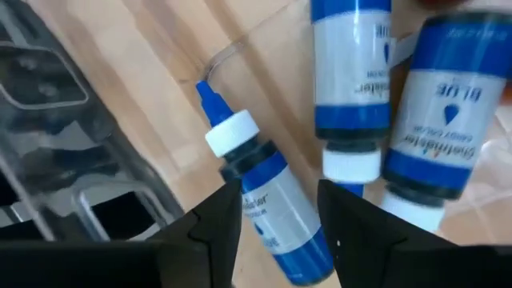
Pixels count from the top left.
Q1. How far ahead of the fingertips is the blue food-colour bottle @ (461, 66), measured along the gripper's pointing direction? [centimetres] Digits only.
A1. 0.6

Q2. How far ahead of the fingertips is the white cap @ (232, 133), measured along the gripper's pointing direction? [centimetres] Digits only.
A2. 2.6

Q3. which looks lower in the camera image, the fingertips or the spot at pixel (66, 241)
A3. the spot at pixel (66, 241)

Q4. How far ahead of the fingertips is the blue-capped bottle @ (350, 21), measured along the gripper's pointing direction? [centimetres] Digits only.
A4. 1.8

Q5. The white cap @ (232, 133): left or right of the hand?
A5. left

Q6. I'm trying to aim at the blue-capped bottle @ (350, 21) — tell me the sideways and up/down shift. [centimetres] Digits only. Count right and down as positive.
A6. [+2.7, -6.6]

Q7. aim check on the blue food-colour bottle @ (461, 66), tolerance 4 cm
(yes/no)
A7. no

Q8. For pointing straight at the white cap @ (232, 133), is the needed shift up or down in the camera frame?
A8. up

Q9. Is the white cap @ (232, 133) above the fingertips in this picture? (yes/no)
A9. yes

